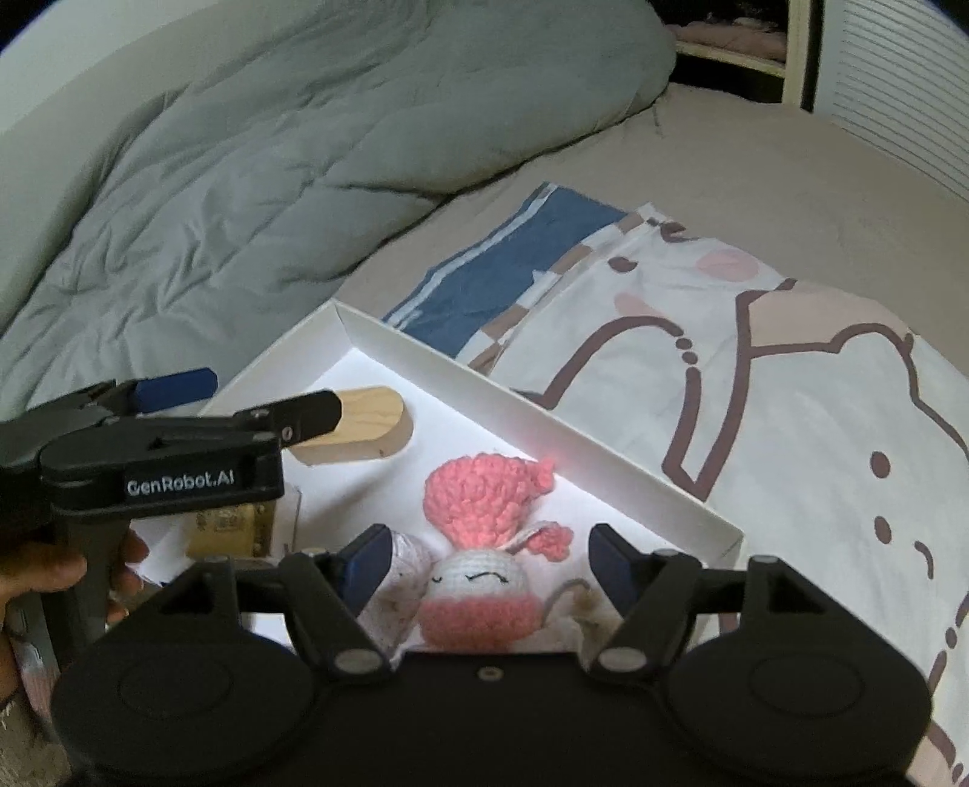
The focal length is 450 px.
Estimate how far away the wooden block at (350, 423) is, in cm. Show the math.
Real size: about 4.8 cm
Endpoints: (347, 389), (354, 461)
Size in the image = sqrt((354 - 347)^2 + (461 - 389)^2) = 72 px
Depth = focal length * real size / size in the image = 450 * 4.8 / 72 = 30.0 cm
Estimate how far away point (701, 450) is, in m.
0.253
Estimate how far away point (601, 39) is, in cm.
52.6
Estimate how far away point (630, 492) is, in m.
0.222
